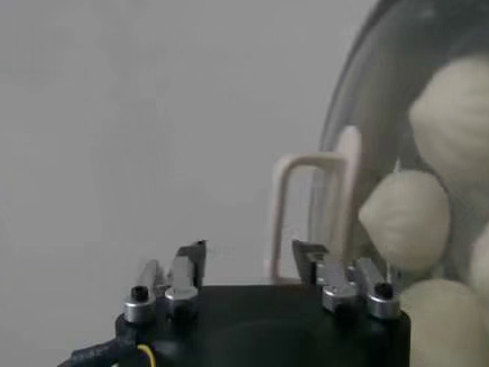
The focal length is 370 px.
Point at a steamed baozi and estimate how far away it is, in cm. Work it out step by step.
Location: (478, 103)
Edges: (476, 55), (476, 181)
Span in the image = 181 - 55 = 126 px
Actual span ~ 7.1 cm
Distance from the camera = focal length * actual span / span in the image = 370 * 7.1 / 126 = 20.8 cm
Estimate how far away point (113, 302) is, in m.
0.516
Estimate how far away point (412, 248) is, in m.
0.263
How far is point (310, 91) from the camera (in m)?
0.517
